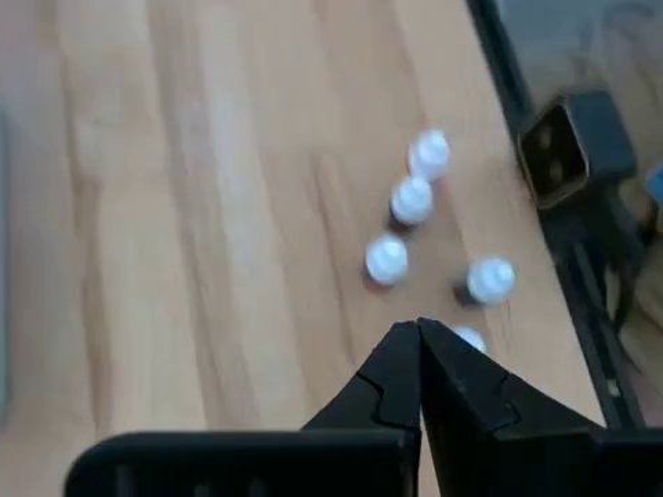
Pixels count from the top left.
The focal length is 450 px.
| sideways and up-down end effector shift to the bottle @ (430,149) | Right: 1.6 cm and up: 3.1 cm |
| the bottle @ (430,149) approach-axis distance ahead of gripper | 10.6 cm |
